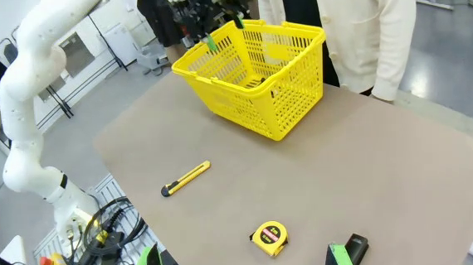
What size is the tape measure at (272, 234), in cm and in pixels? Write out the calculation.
Real size ≈ 5.8 cm
Edge pixels: (261, 248), (281, 224)
Size in the image = √((281 - 261)² + (248 - 224)²) = 31 px
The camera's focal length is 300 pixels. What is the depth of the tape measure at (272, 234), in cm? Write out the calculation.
Distance = focal length × real size / size in the image = 300 × 5.8 / 31 = 56.1 cm
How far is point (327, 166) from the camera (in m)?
0.615
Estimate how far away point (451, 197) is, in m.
0.460
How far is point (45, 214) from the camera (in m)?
2.505
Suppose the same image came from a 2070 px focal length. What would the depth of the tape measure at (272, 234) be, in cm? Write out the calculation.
Distance = focal length × real size / size in the image = 2070 × 5.8 / 31 = 387.3 cm
